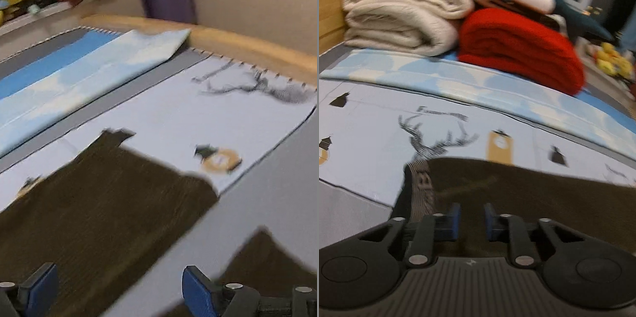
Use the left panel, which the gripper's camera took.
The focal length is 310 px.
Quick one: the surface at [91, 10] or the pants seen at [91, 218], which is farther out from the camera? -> surface at [91, 10]
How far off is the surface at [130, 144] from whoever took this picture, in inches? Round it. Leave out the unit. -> 20
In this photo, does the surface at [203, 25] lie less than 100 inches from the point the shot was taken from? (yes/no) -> yes
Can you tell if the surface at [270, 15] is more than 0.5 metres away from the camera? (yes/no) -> yes
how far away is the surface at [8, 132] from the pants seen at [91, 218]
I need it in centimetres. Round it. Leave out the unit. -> 35
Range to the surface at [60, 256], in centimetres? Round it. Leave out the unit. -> 35
